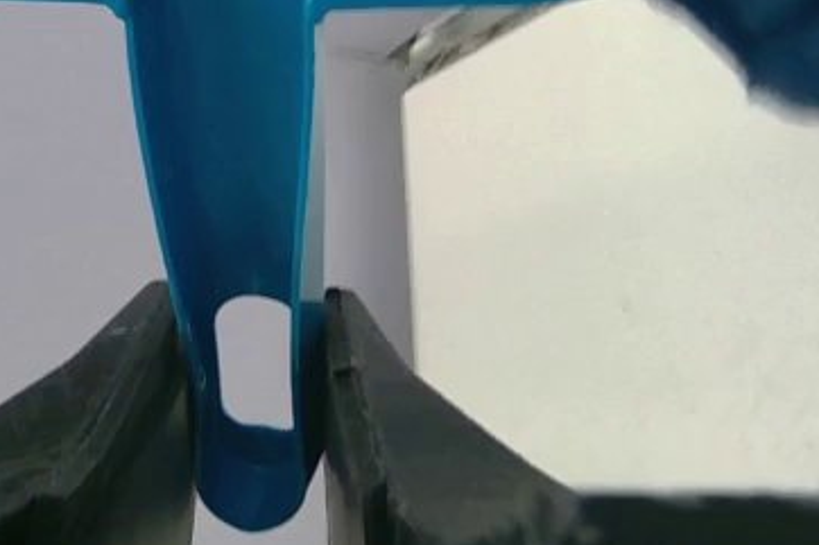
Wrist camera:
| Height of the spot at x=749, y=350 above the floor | 0 centimeters |
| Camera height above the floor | 41 centimeters |
